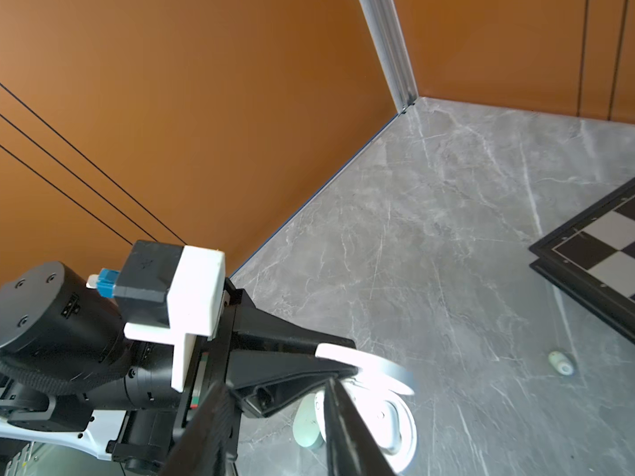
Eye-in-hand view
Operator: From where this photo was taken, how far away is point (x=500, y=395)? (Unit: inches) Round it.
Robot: Around 14 in.
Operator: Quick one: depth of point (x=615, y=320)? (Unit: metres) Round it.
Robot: Around 0.35 m.
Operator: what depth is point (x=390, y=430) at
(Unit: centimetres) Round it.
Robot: Around 17 cm.
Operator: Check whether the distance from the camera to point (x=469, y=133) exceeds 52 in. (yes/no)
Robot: No.
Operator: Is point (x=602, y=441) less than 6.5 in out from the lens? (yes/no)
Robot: No.
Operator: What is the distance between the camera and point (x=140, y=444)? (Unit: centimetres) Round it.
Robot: Around 35 cm.
